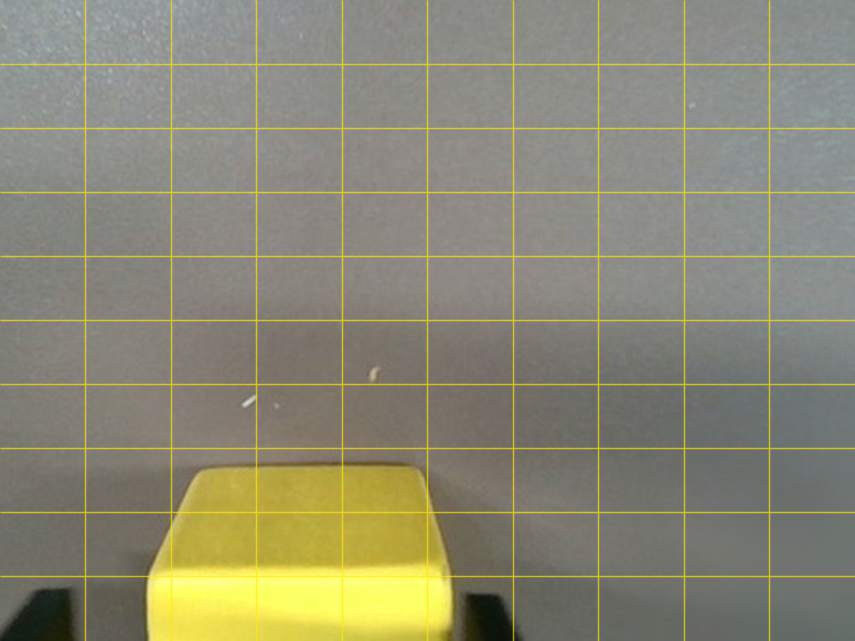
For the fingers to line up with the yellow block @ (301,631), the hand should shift 6 mm right.
